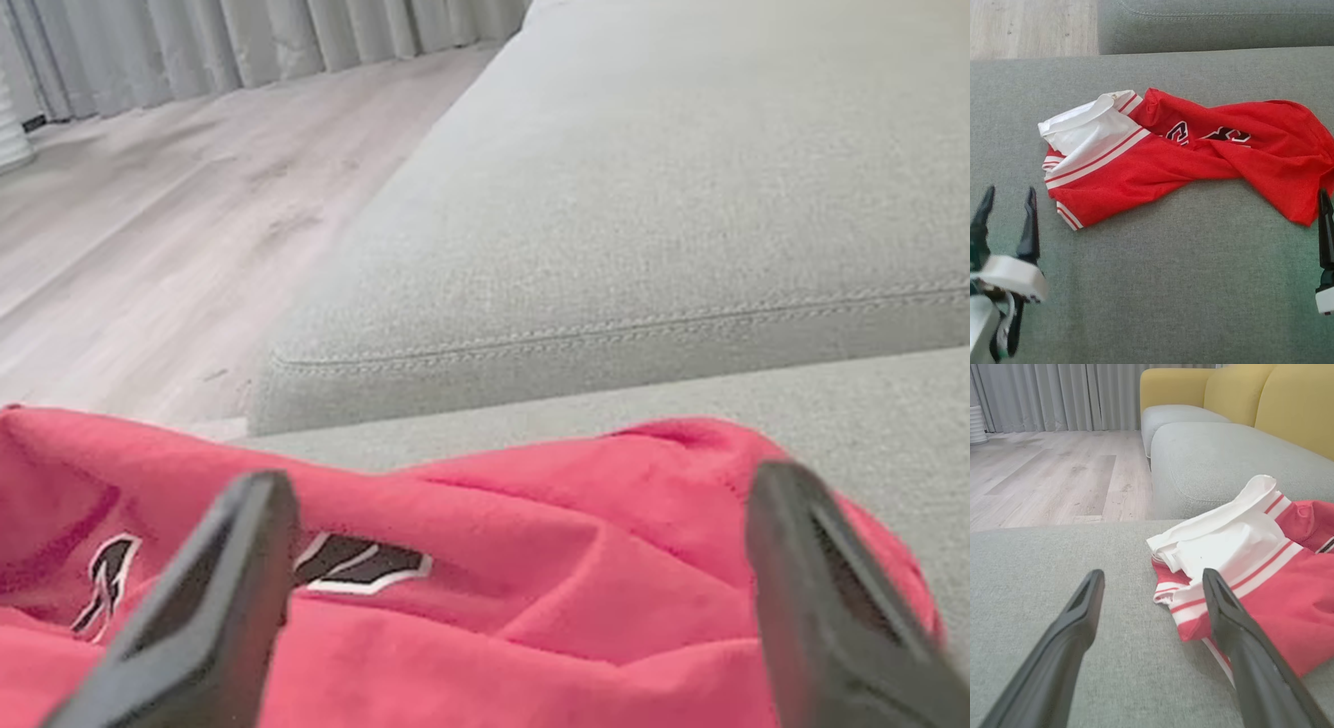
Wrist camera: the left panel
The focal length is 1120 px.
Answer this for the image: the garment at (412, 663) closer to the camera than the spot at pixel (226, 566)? No
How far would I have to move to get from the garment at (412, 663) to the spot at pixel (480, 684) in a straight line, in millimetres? About 16 millimetres
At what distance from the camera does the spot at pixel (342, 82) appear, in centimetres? About 346.4 centimetres
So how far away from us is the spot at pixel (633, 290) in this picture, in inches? About 23.1 inches
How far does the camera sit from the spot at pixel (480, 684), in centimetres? About 22.5 centimetres
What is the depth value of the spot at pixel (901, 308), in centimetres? About 54.6 centimetres
